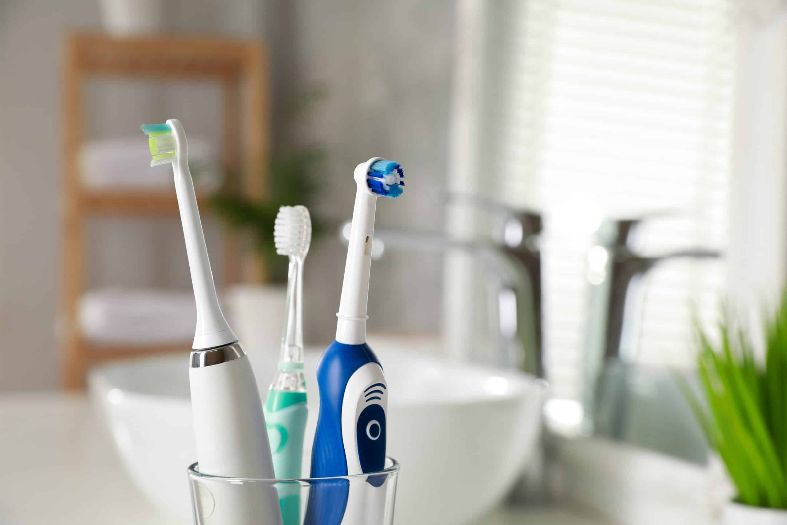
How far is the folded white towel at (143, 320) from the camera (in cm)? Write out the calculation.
Opposite edges: (77, 317), (195, 317)
Physical size: about 24.4 cm
Size in pixels = 195 - 77 = 118 px
Focal length: about 1780 px
Depth = focal length * physical size / size in pixels = 1780 * 24.4 / 118 = 368.1 cm
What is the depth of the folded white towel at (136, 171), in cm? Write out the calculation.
Opposite edges: (77, 162), (218, 162)
Physical size: about 29.1 cm
Size in pixels = 218 - 77 = 141 px
Depth = focal length * physical size / size in pixels = 1780 * 29.1 / 141 = 367.4 cm
